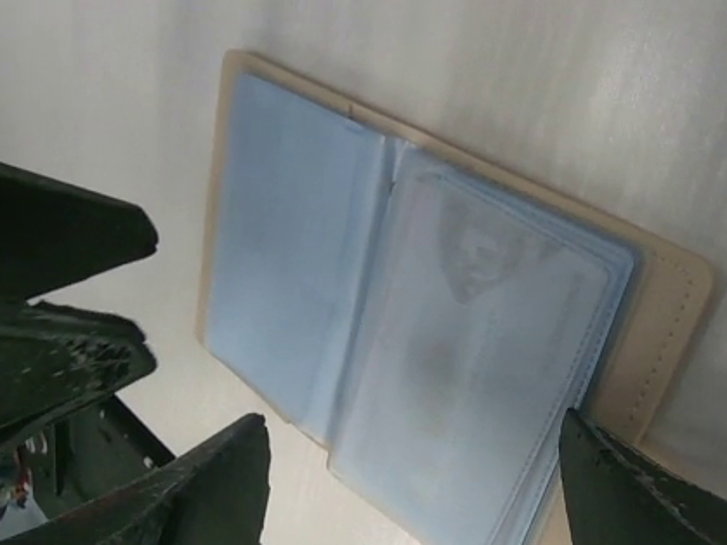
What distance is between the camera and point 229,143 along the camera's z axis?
22.7 cm

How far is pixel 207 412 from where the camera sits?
0.271 metres

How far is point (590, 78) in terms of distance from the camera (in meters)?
0.137

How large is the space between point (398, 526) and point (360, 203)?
0.096 metres

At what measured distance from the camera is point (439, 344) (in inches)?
6.66

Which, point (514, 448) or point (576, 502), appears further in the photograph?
point (514, 448)

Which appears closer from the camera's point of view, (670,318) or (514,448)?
(670,318)

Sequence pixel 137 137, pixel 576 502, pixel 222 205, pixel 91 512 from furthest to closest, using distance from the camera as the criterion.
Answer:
pixel 137 137 > pixel 222 205 > pixel 576 502 > pixel 91 512

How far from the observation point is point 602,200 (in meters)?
0.138

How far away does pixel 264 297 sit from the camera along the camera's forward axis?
22.6 centimetres

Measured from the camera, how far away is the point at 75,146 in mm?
317

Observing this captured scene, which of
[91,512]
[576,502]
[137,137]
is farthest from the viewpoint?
[137,137]

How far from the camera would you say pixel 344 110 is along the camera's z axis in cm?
19.0

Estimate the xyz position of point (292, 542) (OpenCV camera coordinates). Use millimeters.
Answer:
(-26, 97, 241)

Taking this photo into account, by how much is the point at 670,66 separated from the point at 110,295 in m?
0.262

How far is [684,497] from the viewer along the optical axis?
9.1 centimetres

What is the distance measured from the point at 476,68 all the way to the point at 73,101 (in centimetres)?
21.6

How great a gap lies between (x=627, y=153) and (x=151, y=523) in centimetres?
10.7

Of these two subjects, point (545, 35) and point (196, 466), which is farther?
point (545, 35)

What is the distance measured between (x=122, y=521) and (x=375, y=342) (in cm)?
10.7

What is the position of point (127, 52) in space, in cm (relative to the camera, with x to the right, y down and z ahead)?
(-8.7, -8.1, 27.1)

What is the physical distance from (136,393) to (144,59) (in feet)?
0.469

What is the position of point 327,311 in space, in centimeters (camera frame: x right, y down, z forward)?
(-1.0, 1.2, 20.3)
